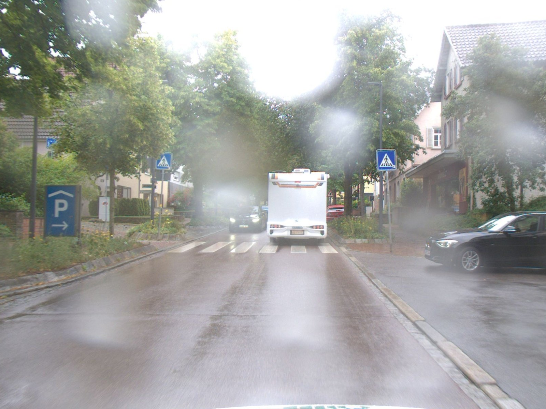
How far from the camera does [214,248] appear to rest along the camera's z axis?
18.9 metres

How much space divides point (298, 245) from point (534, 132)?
34.7 ft

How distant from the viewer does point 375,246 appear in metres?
19.8

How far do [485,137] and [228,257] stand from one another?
12342 mm

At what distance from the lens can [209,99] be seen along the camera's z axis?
3342 centimetres

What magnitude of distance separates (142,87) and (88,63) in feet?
19.4

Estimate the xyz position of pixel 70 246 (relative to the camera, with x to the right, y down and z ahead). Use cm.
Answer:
(-456, 89, 1262)

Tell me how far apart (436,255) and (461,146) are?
662 inches

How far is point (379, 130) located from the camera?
78.9 feet

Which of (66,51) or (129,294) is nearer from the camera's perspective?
(129,294)

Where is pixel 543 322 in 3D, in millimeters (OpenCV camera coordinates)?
(3474, 1453, 6931)

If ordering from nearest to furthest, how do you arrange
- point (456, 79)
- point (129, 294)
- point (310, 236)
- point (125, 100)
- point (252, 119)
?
point (129, 294) → point (125, 100) → point (310, 236) → point (456, 79) → point (252, 119)

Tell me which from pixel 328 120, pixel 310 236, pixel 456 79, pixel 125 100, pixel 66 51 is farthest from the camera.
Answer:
pixel 456 79

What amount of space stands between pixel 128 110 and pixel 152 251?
420cm

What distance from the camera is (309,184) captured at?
20.3 meters

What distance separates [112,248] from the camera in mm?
14567

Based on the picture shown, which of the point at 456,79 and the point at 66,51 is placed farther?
the point at 456,79

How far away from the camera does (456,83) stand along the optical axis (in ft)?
95.2

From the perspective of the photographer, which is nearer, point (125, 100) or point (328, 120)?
point (125, 100)

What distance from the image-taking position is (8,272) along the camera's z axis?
32.4 ft

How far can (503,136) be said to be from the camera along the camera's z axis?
809 inches

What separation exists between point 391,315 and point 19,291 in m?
6.37

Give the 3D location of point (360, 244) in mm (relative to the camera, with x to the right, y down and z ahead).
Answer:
(3292, 1454, 20724)
